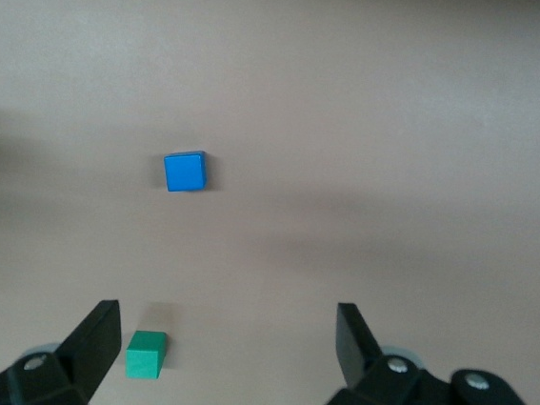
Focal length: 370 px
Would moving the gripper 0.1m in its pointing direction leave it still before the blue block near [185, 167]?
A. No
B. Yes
B. Yes
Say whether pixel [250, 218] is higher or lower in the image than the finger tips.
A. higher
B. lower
A. higher
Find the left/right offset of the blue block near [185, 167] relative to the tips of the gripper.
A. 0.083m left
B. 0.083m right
A. 0.083m left
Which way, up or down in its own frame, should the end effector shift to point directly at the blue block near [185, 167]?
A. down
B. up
B. up
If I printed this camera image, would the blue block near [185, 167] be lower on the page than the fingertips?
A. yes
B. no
B. no
